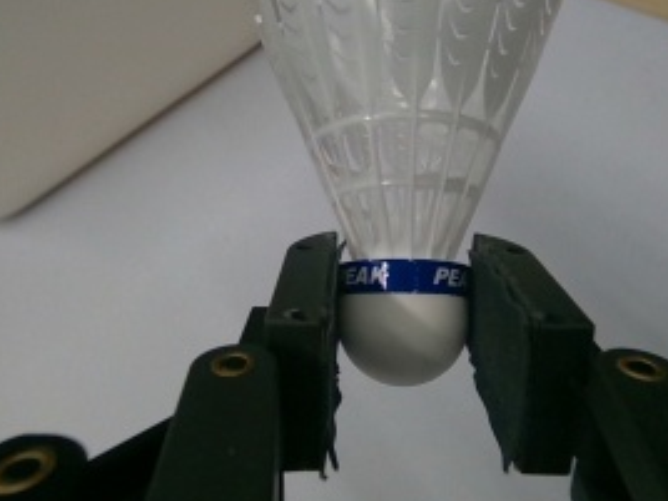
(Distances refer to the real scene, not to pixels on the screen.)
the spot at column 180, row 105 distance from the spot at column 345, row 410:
23.5 cm.
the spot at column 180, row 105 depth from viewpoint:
35.7 cm.
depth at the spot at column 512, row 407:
7.7 cm.
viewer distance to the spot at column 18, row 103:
29.5 cm.
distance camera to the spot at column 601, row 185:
23.7 cm.
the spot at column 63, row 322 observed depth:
28.8 cm.
